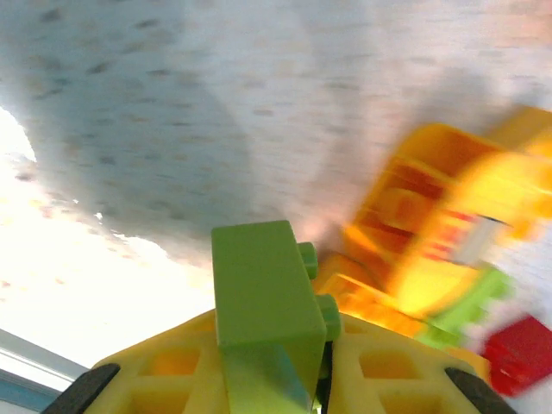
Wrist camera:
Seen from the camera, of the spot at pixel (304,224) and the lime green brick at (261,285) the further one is the spot at pixel (304,224).
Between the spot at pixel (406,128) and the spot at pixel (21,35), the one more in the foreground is the spot at pixel (21,35).
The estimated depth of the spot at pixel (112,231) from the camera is 9.7 cm.
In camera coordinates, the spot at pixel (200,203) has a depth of 10.2 cm.
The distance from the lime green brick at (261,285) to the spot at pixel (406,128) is 8.2 cm.
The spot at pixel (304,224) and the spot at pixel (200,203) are 3.9 cm apart.
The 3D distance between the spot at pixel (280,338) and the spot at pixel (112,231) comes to 6.5 cm.
